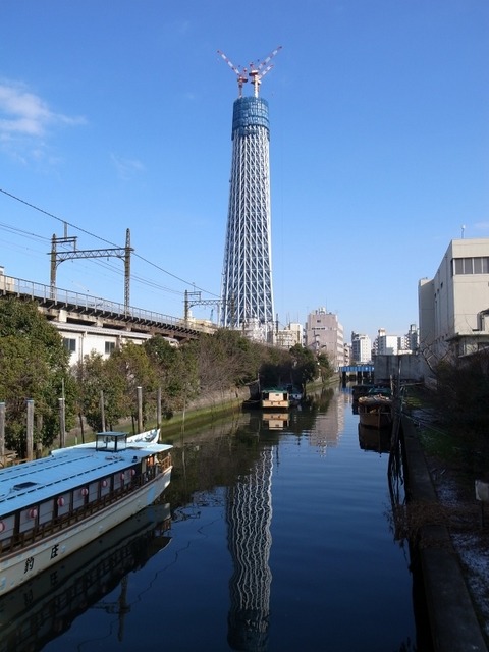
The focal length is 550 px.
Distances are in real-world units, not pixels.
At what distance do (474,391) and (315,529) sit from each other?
6445 mm

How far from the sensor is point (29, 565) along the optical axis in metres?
12.8

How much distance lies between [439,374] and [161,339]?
2472 centimetres

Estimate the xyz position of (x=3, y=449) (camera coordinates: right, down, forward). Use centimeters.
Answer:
(-874, 449, 1989)

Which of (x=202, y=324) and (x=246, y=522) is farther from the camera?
(x=202, y=324)

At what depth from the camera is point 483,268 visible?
51594 millimetres

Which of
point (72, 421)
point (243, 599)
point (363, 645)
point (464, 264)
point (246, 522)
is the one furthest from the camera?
point (464, 264)

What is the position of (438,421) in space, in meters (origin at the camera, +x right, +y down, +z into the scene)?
(8.75, 4.30, 24.73)

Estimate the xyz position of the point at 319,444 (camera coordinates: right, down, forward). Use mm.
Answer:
(4694, 7441, 34375)

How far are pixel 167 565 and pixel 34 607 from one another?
349cm

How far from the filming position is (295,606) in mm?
11609

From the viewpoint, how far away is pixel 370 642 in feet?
33.3

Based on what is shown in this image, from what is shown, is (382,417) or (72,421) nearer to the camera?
(72,421)

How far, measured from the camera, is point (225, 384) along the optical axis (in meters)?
56.8

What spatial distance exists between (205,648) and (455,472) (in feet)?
35.3

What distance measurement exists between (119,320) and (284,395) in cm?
2015

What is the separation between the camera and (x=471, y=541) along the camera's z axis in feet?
37.0

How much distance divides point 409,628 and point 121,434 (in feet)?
43.4

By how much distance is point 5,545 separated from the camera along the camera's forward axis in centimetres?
1219

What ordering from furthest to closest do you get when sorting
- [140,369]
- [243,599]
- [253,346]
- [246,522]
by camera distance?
[253,346]
[140,369]
[246,522]
[243,599]

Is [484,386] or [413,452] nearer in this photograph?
[484,386]

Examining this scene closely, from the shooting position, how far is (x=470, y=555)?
1055cm

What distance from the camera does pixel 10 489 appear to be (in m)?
13.8
